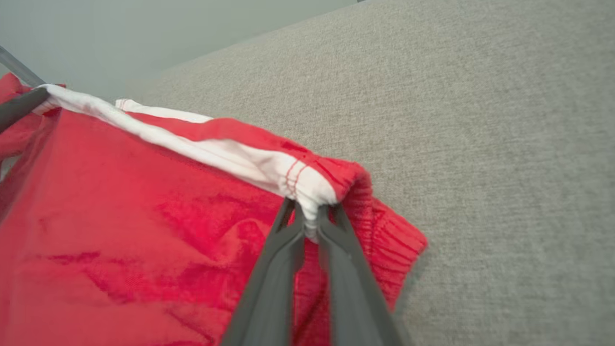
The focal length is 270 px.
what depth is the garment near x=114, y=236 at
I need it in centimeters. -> 14.0 centimetres
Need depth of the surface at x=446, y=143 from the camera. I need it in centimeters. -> 12.5 centimetres
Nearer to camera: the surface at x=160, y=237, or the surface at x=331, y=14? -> the surface at x=160, y=237
